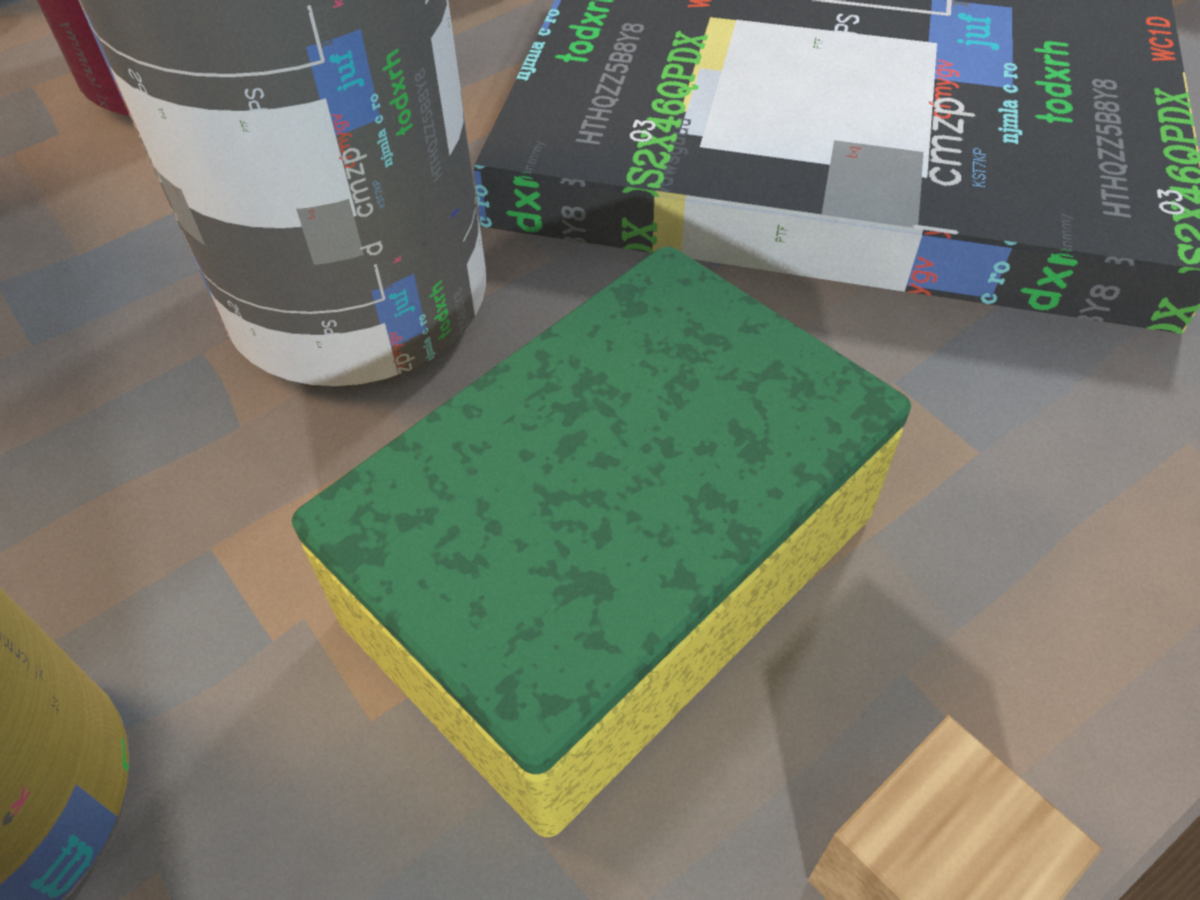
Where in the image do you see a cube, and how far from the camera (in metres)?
[954, 833], 0.149 metres

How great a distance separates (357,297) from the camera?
21.1cm

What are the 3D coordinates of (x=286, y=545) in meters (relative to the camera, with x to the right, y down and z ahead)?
(-0.066, 0.020, 0.213)

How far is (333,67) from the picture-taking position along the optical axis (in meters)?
0.171

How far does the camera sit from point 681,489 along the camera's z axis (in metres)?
0.173

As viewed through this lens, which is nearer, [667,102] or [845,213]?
[845,213]

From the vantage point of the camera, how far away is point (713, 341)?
0.636 feet

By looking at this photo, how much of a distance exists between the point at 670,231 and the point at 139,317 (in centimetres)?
13.5

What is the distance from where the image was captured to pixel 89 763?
0.543ft

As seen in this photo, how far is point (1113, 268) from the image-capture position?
0.235 metres

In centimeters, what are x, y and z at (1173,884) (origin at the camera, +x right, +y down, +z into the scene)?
(46.9, 35.5, 83.0)

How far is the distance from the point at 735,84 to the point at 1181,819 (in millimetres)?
202

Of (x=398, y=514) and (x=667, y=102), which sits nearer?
(x=398, y=514)

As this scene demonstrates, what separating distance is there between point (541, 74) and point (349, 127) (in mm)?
113

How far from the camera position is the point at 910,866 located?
147mm

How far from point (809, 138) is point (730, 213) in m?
0.034

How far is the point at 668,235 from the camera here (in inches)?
10.19

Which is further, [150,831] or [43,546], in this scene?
[43,546]
